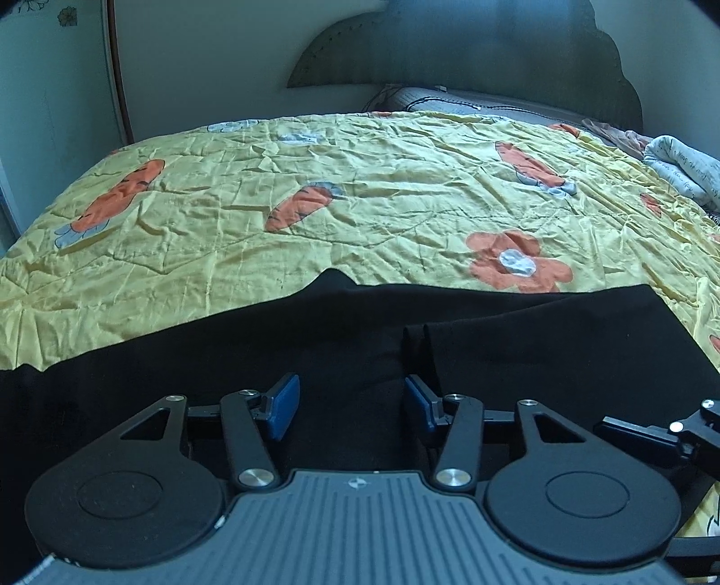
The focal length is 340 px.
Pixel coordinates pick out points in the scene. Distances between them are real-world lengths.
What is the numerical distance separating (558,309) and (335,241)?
0.18 meters

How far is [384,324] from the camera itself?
0.19m

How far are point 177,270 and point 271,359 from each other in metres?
0.13

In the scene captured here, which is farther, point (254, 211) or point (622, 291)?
point (254, 211)

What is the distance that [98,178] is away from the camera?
15.85 inches

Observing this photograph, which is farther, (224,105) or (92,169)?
(224,105)

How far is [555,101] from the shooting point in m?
1.21

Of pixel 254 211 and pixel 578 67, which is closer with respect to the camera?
pixel 254 211

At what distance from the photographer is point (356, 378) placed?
16.8 centimetres

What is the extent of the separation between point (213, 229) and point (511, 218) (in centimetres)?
28.8

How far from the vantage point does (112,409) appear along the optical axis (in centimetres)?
13.8

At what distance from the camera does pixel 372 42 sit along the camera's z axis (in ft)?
3.42

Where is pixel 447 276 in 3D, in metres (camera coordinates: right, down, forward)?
(0.066, -0.018, 0.239)

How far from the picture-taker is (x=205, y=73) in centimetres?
104.1

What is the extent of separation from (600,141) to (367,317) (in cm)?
100.6

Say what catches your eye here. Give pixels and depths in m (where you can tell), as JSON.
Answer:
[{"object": "yellow bedspread", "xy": [360, 189], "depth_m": 0.332}, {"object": "grey pillow", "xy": [473, 101]}, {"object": "dark padded headboard", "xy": [473, 59], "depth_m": 1.093}]

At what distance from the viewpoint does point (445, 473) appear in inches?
2.44

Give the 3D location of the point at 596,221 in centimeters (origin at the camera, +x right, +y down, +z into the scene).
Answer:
(28.7, -9.6, 31.7)
